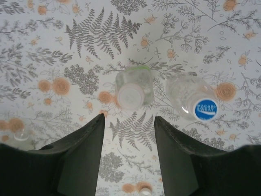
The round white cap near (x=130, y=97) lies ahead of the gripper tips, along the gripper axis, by 42 millimetres.
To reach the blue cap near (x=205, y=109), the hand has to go right.
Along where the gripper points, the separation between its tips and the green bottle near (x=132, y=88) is 49 millimetres.
